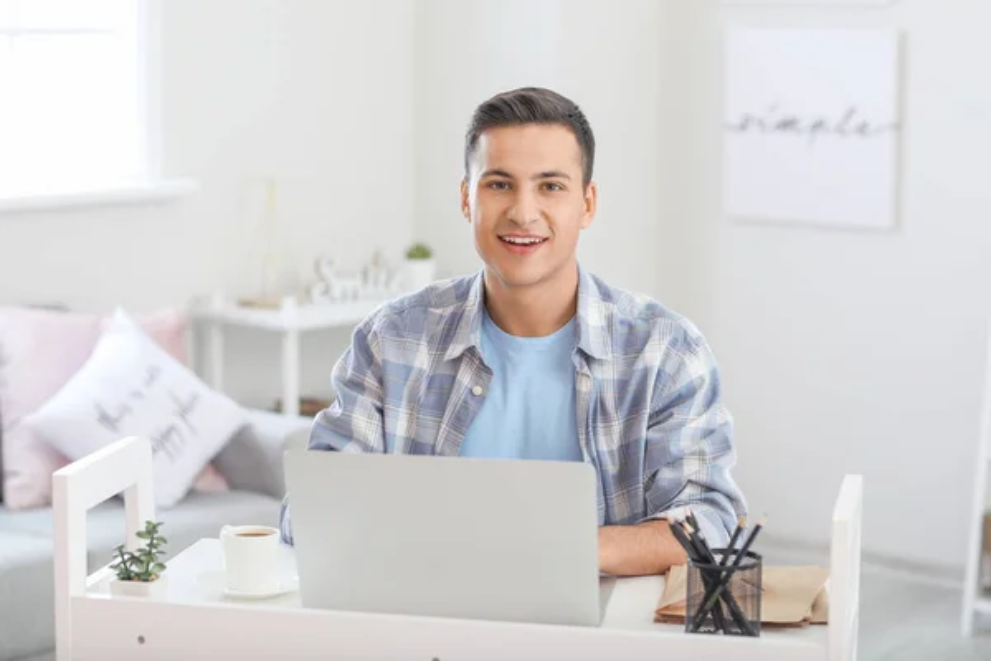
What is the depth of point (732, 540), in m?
2.701
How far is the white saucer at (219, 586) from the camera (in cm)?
283.4
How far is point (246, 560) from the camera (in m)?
2.808
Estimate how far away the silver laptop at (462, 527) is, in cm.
264.9
